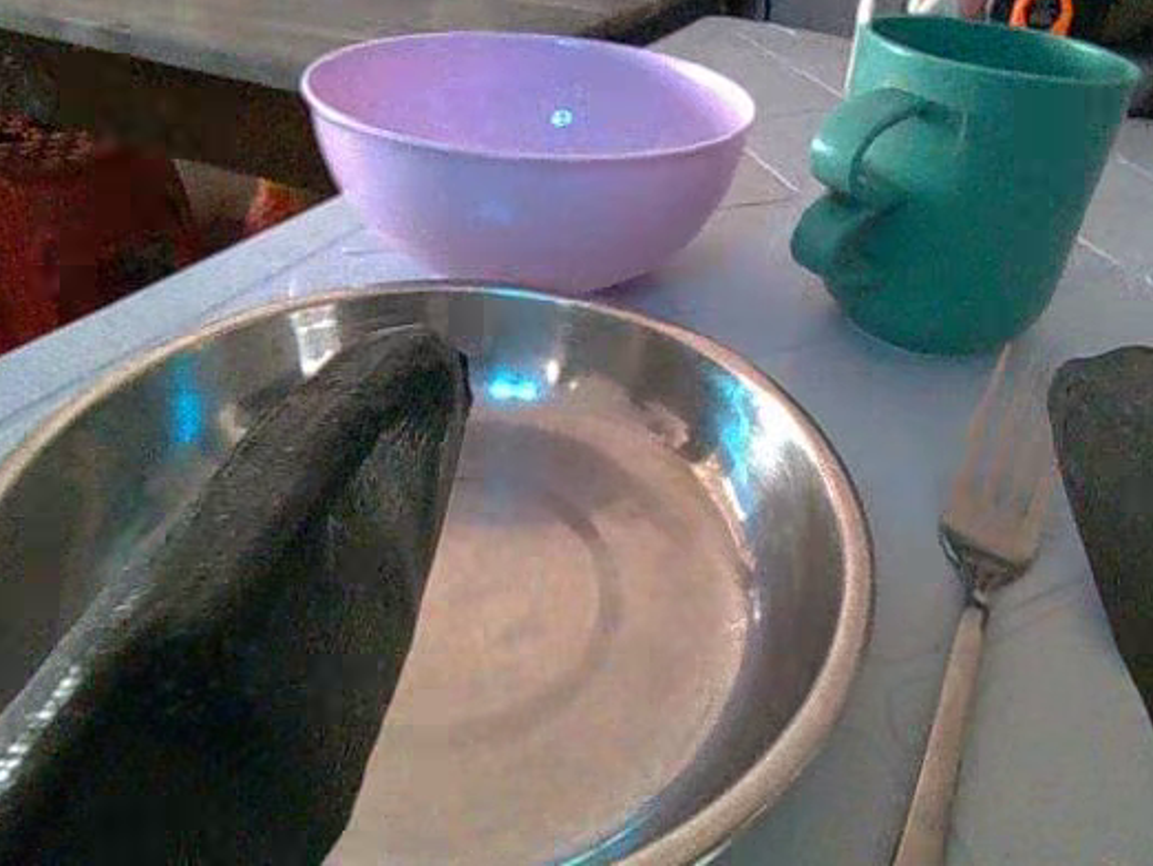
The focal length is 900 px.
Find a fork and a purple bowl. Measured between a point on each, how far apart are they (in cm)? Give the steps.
Fork: at (997, 507), depth ≈ 22.3 cm
Purple bowl: at (579, 186), depth ≈ 22.9 cm
Offset in the image plane ≈ 13.1 cm
Depth offset = 22.9 − 22.3 = 0.6 cm
Total distance = √(offset in the image plane² + depth offset²) = √(13.1² + 0.6²) = 13.1 cm
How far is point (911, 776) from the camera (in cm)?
16.4
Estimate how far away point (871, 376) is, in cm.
27.7
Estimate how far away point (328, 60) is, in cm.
29.0
